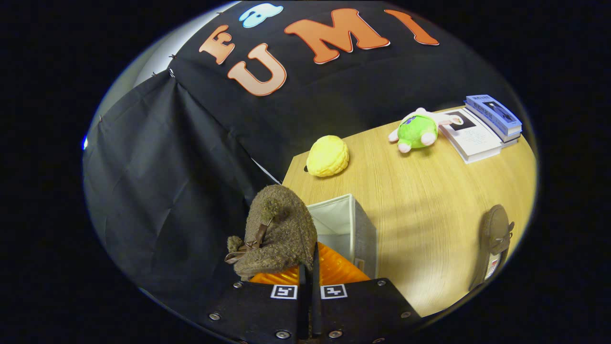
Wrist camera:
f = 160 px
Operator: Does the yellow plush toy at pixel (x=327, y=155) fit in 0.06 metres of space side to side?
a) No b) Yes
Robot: a)
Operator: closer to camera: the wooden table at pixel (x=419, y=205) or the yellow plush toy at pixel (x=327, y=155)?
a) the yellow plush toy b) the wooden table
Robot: b)
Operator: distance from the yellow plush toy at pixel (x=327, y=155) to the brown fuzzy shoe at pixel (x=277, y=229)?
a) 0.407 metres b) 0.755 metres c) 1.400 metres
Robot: a)
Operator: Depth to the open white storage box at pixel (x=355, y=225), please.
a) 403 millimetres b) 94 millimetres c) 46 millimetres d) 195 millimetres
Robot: d)
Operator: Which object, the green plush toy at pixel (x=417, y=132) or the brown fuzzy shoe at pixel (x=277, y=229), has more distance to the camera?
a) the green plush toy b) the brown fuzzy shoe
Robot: a)
